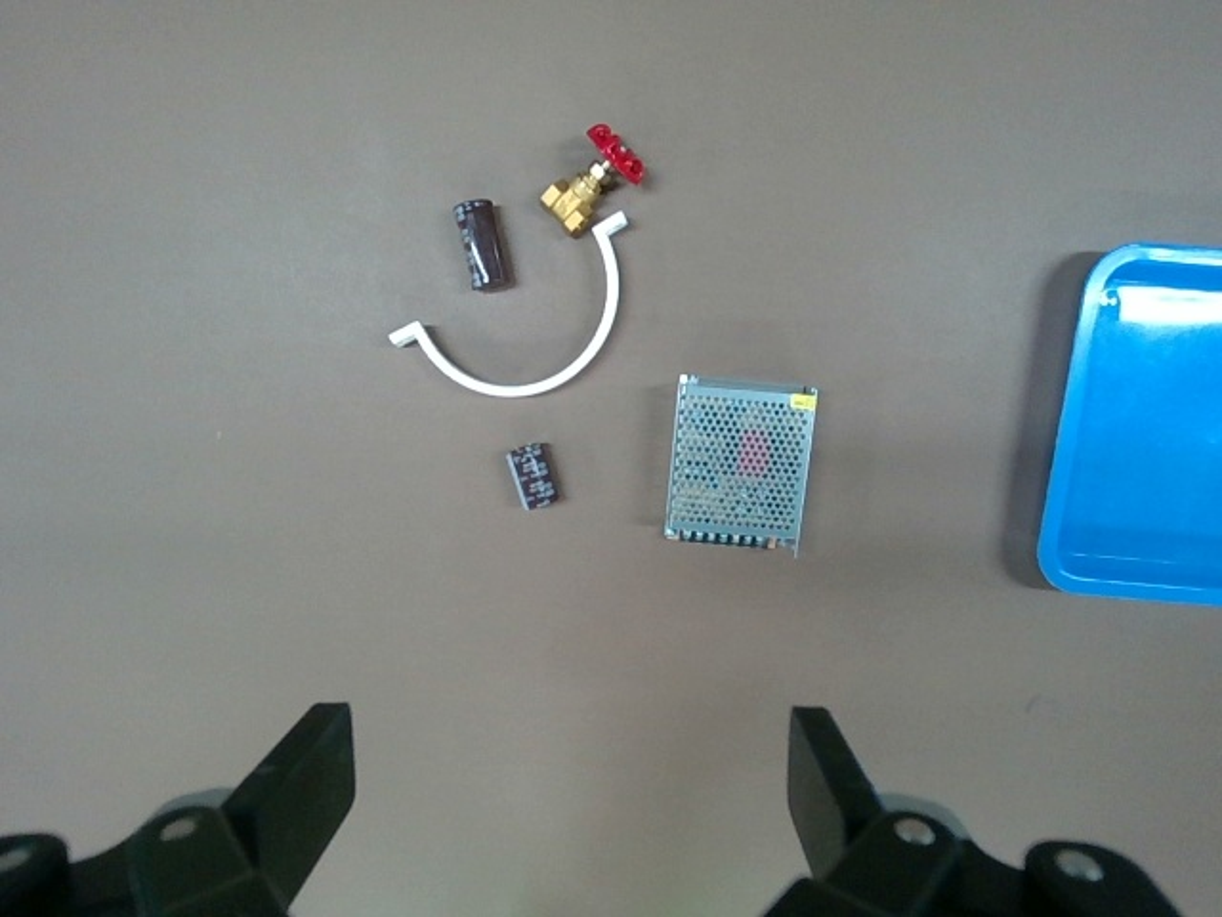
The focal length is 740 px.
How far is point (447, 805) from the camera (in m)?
0.64
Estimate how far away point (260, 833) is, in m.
0.11
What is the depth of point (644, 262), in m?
0.57
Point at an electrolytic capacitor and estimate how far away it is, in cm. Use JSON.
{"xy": [472, 214], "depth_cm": 53.5}
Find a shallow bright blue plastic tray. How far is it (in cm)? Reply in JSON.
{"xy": [1131, 530], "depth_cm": 58.7}
